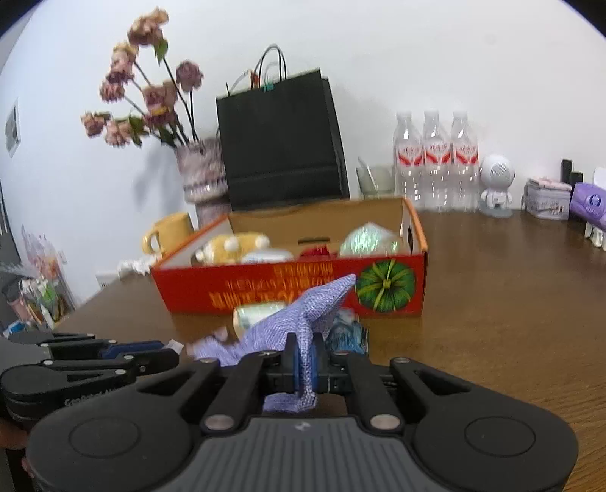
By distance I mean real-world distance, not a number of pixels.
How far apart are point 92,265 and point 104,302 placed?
95.5 centimetres

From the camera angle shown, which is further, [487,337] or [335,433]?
[487,337]

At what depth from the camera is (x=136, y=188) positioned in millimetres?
824

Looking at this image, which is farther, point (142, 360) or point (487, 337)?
point (487, 337)

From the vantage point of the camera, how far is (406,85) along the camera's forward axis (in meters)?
0.491

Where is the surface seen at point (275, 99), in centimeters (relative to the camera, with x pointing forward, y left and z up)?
(49.4, 5.6, 35.2)

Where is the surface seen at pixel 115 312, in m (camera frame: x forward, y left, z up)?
(0.396, 0.318, -0.067)

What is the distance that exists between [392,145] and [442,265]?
13.85 inches

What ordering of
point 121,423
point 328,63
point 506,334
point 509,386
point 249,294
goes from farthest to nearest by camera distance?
1. point 328,63
2. point 249,294
3. point 506,334
4. point 509,386
5. point 121,423

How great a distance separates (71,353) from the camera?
156 mm

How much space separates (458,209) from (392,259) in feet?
1.417

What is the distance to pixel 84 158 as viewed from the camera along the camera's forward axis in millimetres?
836

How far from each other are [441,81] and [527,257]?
42.2cm

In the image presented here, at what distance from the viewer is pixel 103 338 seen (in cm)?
32.8

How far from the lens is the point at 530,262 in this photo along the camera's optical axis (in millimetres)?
313

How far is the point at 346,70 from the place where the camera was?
511mm

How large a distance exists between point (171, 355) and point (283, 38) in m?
0.696

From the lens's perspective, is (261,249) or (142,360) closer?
(142,360)

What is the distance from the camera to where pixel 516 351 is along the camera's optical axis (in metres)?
0.192

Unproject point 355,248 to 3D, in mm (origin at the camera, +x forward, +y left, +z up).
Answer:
(329, -61, 29)

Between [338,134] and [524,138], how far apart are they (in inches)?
17.86

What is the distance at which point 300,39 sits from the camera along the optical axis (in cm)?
49.3

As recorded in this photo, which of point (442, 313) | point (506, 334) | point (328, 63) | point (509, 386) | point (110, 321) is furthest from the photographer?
point (328, 63)
